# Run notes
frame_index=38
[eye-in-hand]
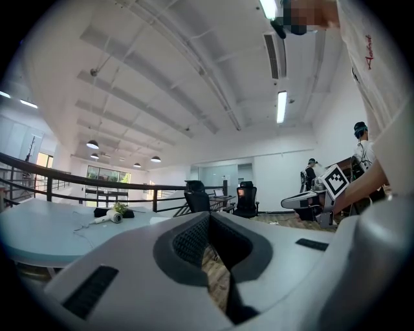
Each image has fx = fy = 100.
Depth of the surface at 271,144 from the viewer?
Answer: 3.35 metres
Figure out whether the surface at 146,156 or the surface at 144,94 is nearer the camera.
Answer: the surface at 144,94
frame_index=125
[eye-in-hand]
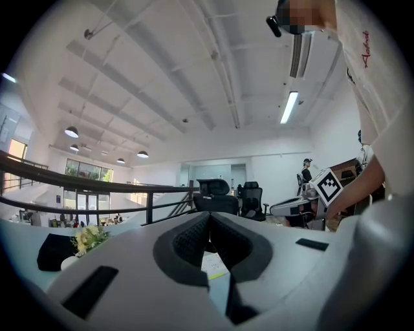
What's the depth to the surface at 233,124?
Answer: 3.98 metres
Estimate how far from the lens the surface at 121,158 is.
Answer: 4.80 metres
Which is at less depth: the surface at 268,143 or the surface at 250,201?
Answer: the surface at 250,201
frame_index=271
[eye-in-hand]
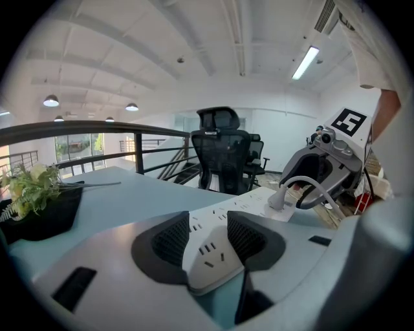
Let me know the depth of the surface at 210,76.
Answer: 3.02 metres
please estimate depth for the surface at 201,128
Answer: 0.75 metres
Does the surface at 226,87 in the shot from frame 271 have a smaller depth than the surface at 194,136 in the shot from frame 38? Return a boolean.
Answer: true
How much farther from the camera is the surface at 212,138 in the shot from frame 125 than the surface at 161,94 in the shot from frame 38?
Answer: 1.70 metres
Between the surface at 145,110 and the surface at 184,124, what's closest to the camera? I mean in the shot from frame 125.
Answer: the surface at 145,110
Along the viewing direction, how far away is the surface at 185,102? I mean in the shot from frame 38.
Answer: 2.92 metres
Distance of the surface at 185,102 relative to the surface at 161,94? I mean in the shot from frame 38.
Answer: 0.85 metres
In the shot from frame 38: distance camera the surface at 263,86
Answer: 2.02 metres
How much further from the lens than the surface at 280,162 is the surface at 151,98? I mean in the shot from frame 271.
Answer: 1.00 metres
